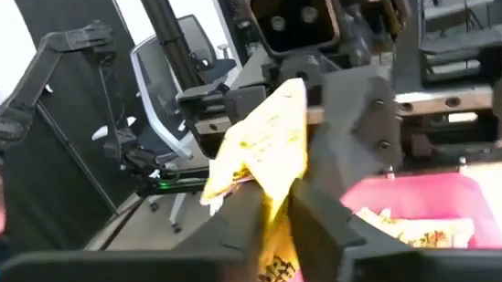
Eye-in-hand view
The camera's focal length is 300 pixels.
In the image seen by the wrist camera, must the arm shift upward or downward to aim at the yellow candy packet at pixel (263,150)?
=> The gripper should go up.
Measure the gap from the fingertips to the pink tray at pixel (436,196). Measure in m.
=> Estimated at 0.39 meters.
